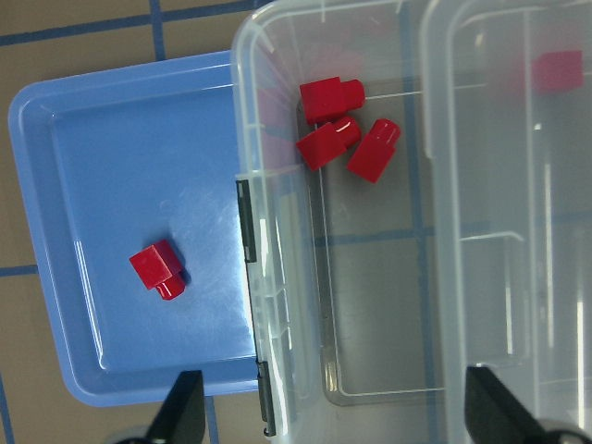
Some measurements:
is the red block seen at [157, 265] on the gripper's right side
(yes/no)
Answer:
No
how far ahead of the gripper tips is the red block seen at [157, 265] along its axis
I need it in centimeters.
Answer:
The forward offset of the red block seen at [157, 265] from the gripper's fingertips along the tool axis is 26.1cm.
